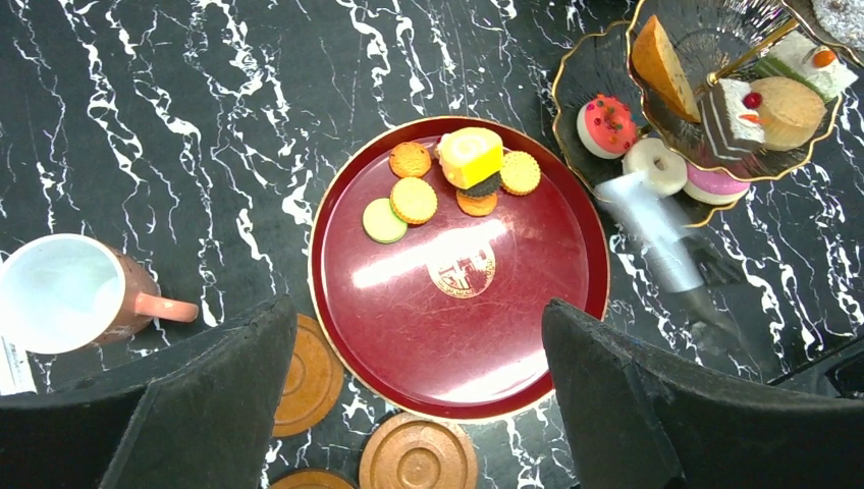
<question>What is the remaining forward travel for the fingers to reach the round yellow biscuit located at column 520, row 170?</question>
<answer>0.282 metres.</answer>
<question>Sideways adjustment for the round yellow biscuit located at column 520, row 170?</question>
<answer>Right 0.105 metres.</answer>
